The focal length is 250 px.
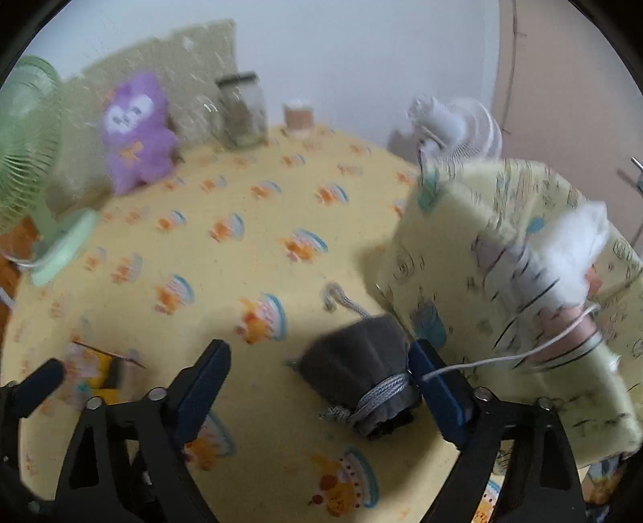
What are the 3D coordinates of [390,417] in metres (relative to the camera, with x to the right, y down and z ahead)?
(0.031, 0.062, 0.093)

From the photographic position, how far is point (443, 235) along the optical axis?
0.090 m

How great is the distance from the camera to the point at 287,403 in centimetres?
12.6

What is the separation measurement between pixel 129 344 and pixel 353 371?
16.7cm

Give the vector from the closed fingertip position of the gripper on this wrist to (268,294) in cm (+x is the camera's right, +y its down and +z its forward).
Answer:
(-3.8, -2.3, 4.7)

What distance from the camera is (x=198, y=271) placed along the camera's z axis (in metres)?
0.193

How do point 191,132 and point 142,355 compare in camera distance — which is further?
point 191,132

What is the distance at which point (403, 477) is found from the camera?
0.306 feet

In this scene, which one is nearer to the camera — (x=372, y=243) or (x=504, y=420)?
(x=504, y=420)

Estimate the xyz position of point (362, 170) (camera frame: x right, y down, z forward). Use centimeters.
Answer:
(5.8, -14.2, 31.0)

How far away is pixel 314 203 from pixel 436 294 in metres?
0.182

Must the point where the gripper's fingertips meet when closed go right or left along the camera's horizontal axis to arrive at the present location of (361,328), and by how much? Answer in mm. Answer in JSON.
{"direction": "right", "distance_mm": 20}

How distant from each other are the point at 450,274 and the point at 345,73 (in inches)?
24.18

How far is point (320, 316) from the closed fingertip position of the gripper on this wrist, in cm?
3.6

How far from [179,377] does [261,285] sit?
10.9cm

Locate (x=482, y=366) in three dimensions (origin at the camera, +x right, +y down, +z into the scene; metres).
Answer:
(0.069, 0.038, 0.084)

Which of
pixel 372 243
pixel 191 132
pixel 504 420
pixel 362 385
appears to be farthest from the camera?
pixel 191 132

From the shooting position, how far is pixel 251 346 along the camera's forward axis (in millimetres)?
149

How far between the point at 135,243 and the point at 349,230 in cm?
23.5

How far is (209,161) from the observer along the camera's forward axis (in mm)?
359

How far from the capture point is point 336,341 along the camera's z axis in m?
0.116

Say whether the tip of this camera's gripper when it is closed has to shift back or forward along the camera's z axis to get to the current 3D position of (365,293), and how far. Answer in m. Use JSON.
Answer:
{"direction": "forward", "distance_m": 0.047}

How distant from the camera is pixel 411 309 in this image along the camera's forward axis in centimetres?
12.8

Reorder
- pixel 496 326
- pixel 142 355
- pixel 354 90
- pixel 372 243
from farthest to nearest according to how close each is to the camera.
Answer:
pixel 354 90
pixel 372 243
pixel 142 355
pixel 496 326

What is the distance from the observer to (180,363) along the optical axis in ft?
0.454

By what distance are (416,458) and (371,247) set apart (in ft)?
0.538
